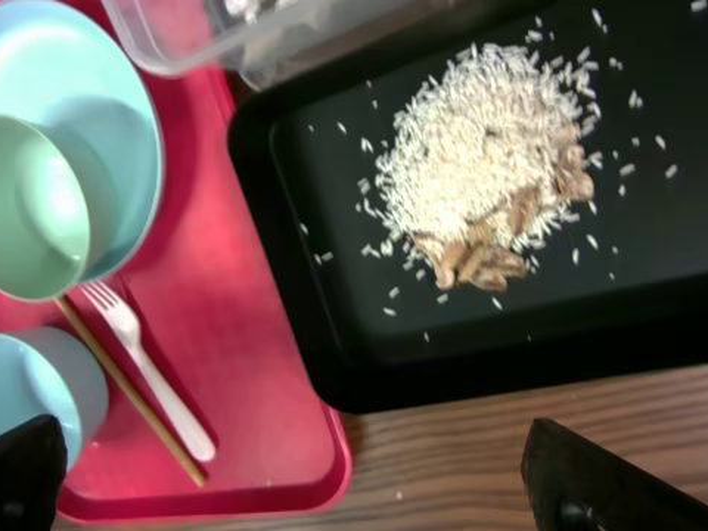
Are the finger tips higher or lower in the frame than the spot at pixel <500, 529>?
In the frame, the finger tips appear higher than the spot at pixel <500, 529>.
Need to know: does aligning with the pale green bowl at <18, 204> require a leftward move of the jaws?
yes
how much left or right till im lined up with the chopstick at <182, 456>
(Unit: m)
I need to move sideways to line up with the chopstick at <182, 456>, and the move is 0.088 metres left.
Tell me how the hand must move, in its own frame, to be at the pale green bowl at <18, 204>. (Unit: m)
The TCP reaches the pale green bowl at <18, 204> after a tool-frame translation of 0.204 metres left, 0.034 metres down and 0.263 metres forward.
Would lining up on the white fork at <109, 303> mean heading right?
no
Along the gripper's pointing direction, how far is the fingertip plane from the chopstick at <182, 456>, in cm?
Counting only the direction the gripper points, the chopstick at <182, 456> is ahead of the jaw tips by 20.2 centimetres.
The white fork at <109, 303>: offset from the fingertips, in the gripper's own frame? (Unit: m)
The hand-frame displacement from the fingertips to the white fork at <109, 303> is 0.136 metres left, 0.099 metres down and 0.233 metres forward.
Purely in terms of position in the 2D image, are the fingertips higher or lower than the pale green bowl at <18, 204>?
The fingertips are lower in the 2D image.
